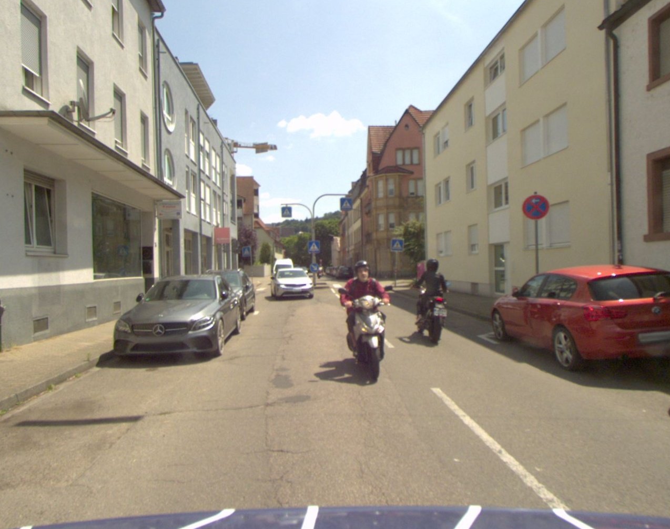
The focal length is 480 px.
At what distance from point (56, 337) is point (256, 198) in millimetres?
68531

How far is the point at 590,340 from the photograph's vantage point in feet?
21.2

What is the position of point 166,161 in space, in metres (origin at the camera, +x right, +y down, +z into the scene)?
(-7.03, -4.24, 19.53)

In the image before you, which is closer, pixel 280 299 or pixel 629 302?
pixel 629 302

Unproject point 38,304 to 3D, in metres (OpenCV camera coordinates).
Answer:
(-5.96, 0.82, 9.31)

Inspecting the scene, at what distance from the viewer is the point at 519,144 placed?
16559 mm

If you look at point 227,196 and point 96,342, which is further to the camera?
point 227,196

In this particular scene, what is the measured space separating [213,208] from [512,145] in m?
18.6

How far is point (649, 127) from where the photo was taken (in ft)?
33.7

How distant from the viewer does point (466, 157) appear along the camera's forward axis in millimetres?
21944

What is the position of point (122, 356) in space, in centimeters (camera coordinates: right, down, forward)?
(-350, 152, 769)

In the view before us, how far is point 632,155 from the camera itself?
1080cm

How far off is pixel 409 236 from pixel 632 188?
2130 centimetres

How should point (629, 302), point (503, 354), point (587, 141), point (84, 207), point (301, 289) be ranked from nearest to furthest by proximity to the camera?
point (629, 302)
point (503, 354)
point (84, 207)
point (587, 141)
point (301, 289)

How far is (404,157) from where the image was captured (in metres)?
49.5

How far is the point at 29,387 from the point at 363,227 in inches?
2362

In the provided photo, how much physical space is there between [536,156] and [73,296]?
1404 centimetres

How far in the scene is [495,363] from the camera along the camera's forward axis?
8.06 m

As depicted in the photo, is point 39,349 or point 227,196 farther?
point 227,196

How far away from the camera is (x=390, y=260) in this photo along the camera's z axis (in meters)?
49.5

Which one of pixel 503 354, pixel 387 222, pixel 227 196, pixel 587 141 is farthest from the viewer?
pixel 387 222

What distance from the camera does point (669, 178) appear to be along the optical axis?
1004 centimetres

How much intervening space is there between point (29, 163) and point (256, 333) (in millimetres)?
6171
